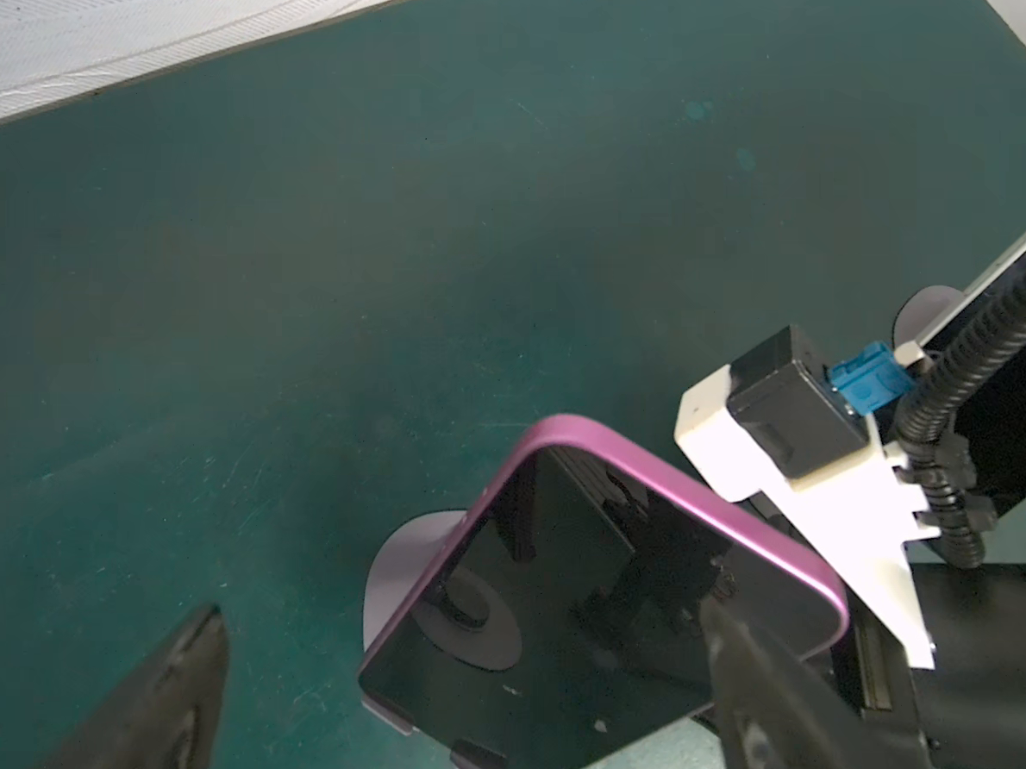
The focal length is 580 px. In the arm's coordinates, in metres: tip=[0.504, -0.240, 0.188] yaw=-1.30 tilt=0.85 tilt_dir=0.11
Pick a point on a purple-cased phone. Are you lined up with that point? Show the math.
Purple-cased phone: at (535, 655)
Where the gripper would land if lowered vertically: (425, 609)
Offset right in the picture ≈ 0.027 m
Offset up in the picture ≈ -0.010 m
Picture right, in the arm's axes = (cos(yaw), sin(yaw)) = (cos(-1.30), sin(-1.30)) = (0.267, -0.964)
Picture up, in the arm's axes = (-sin(yaw), cos(yaw)) = (0.964, 0.267)
Move = offset right × picture right + offset up × picture up = 0.027 × (0.267, -0.964) + (-0.010) × (0.964, 0.267) = (-0.002, -0.029) m
New position = tip + move = (0.504, -0.240) + (-0.002, -0.029) = (0.502, -0.269) m
Distance to move = √((-0.002)² + (-0.029)²) = 0.029 m
Lined up (within 0.02 m)? 0.029 ≥ 0.02, so no
